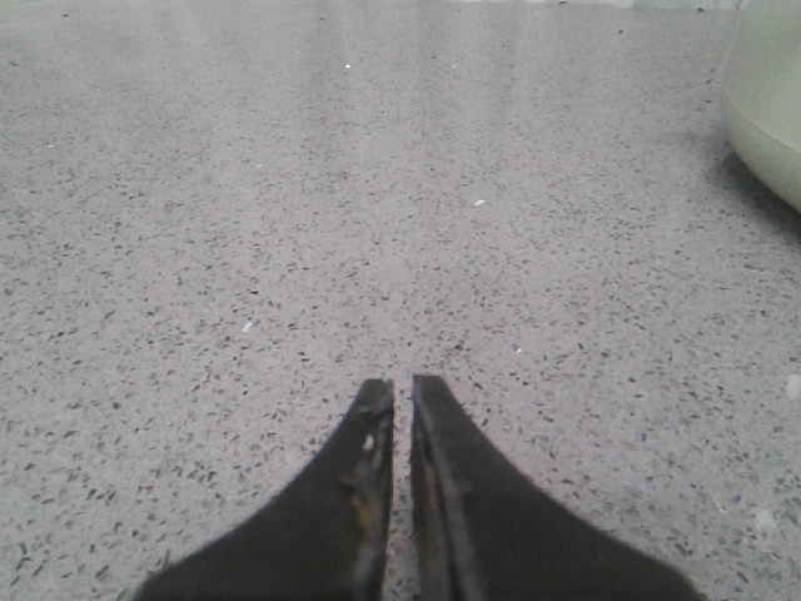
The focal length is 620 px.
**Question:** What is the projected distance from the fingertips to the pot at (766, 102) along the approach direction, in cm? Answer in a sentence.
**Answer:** Depth-wise, along the approach, the pot at (766, 102) lies in front of the fingers by 14.9 centimeters.

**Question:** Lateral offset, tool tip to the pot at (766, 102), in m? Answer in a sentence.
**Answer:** The arm's lateral step to align the jaws with the pot at (766, 102) is 0.143 meters right.

